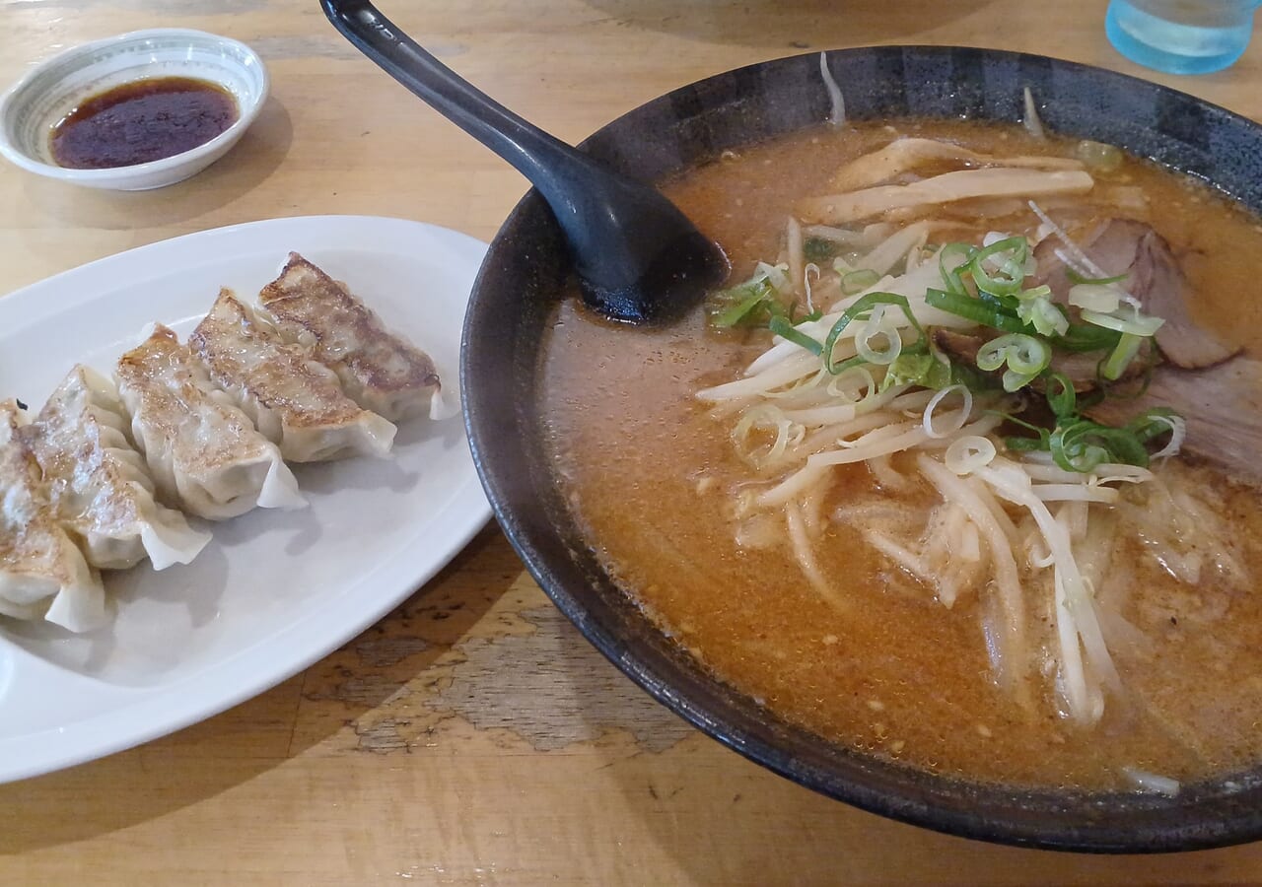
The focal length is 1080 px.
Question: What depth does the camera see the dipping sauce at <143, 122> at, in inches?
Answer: Roughly 16.2 inches.

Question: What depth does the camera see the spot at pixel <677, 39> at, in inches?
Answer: Roughly 17.7 inches.

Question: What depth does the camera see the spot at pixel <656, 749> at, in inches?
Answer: Roughly 9.8 inches.

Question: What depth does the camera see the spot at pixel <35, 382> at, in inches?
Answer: Roughly 12.8 inches.

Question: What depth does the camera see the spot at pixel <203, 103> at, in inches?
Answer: Roughly 16.4 inches.

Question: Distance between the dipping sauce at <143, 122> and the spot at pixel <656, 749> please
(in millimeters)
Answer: Roughly 316 millimeters.

